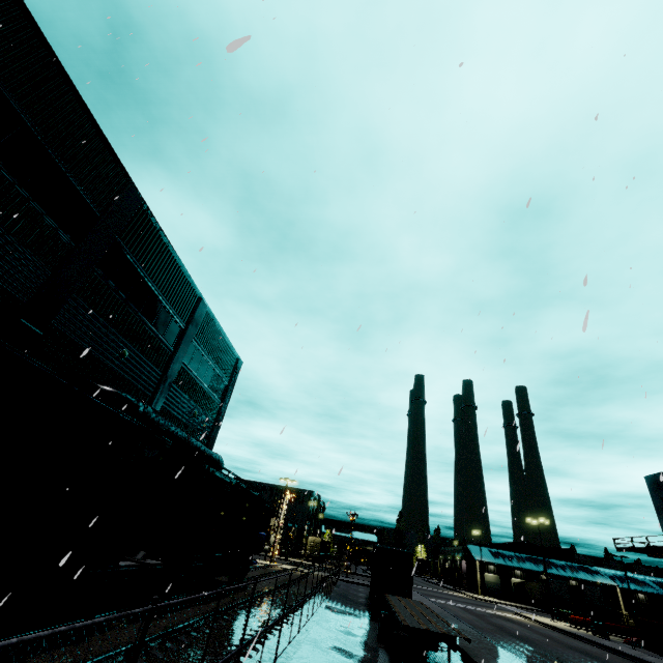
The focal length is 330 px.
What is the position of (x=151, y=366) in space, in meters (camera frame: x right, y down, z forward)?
(-9.52, 1.84, 17.56)

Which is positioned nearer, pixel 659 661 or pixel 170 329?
pixel 170 329

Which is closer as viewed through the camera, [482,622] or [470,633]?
[470,633]

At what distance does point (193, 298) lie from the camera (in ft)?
68.2

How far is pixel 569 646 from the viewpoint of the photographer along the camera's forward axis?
76.7 feet

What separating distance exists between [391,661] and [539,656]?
11569 millimetres

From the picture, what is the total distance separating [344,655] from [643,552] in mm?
42275

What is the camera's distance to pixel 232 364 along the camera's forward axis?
27.3 metres

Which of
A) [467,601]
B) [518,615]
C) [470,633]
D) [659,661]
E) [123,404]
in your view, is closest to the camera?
[123,404]

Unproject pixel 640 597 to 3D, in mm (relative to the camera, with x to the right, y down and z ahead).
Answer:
(62440, 53655, 66938)

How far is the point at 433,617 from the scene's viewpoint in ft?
44.1

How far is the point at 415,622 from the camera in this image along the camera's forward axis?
11648 millimetres

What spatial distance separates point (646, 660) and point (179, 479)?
32.2 meters

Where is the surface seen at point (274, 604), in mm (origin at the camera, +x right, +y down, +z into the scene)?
(-2951, 14011, 17016)

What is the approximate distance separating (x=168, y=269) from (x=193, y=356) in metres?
6.13

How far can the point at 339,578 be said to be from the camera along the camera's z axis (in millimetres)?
39562

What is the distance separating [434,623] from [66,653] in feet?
37.0

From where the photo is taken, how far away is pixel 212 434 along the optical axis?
24.6 metres

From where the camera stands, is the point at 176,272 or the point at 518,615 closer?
the point at 176,272

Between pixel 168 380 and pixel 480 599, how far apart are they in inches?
2467

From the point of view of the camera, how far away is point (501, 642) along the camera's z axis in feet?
65.8

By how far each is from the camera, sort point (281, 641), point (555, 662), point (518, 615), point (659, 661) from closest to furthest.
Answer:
1. point (281, 641)
2. point (555, 662)
3. point (659, 661)
4. point (518, 615)

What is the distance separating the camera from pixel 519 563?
63156 mm
